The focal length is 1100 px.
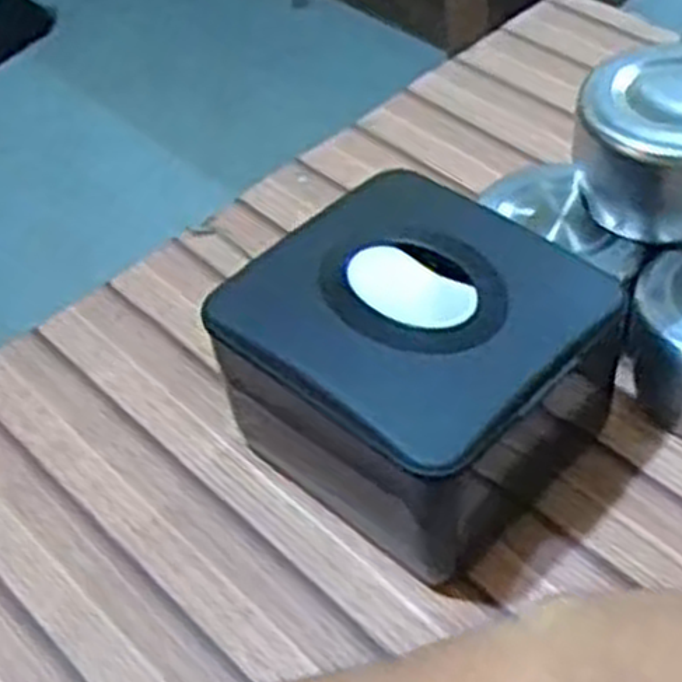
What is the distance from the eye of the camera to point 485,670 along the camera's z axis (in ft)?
1.006

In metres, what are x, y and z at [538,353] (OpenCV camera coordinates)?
(0.069, 0.004, 0.381)

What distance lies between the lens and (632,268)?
18.24 inches

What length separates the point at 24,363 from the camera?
52.3 cm

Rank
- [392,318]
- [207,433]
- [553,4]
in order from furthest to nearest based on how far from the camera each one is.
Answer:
[553,4], [207,433], [392,318]

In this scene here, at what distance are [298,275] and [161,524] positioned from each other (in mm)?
124

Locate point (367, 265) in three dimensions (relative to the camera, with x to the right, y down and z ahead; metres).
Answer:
(0.010, -0.028, 0.414)

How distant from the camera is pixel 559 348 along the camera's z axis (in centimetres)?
38.3

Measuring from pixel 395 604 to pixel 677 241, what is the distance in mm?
196

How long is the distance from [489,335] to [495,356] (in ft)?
0.037

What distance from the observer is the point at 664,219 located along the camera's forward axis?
461mm

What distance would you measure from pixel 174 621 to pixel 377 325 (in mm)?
143

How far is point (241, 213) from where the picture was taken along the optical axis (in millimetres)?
598

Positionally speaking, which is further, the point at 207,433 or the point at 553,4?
the point at 553,4

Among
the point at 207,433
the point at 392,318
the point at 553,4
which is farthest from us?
the point at 553,4

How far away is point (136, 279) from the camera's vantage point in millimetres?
557

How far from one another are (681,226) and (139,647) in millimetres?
279

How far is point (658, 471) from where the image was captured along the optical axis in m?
0.450

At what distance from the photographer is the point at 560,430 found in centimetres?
47.5

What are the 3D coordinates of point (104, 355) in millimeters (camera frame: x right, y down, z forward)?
(-110, 7, 519)

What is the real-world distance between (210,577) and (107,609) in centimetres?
4.1
